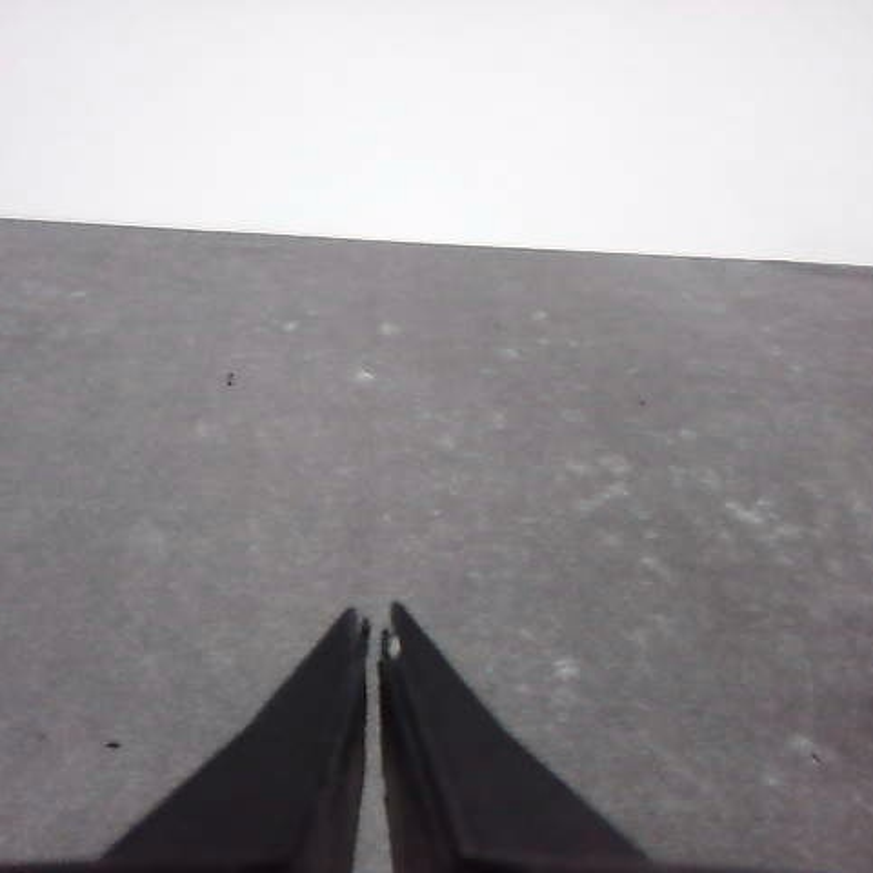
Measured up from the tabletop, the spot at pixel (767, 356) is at 0.0 cm.
